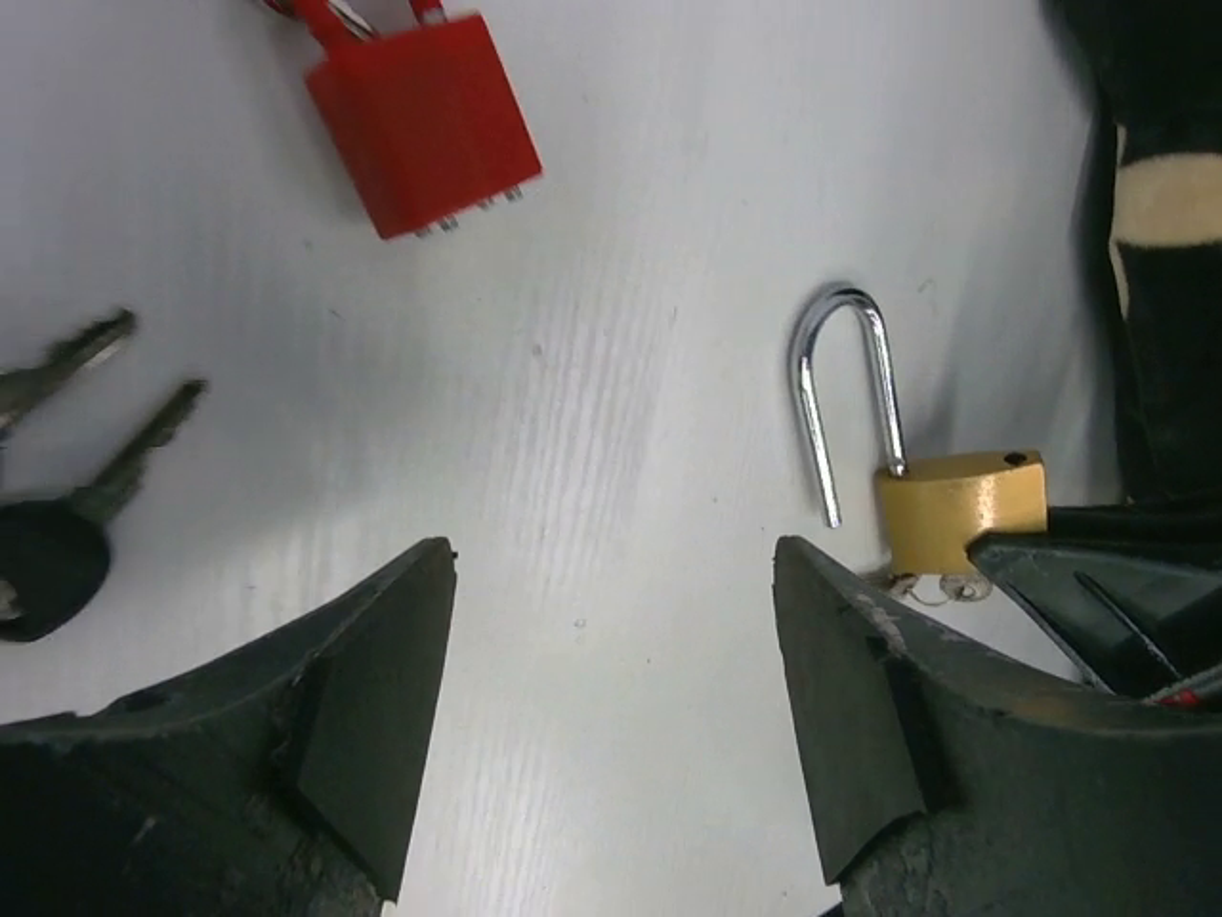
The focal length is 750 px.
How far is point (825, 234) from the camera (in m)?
0.23
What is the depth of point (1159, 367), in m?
0.34
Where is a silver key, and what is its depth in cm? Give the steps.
Location: (100, 501)
Opposite edges: (82, 515), (204, 393)
Span in the image = sqrt((204 - 82)**2 + (515 - 393)**2) = 173 px
True span ~ 2.9 cm
Distance from the camera = focal length * true span / span in the image = 750 * 2.9 / 173 = 12.6 cm
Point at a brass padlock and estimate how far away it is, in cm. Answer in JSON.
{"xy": [944, 501], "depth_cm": 27.7}
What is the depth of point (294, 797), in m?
0.08
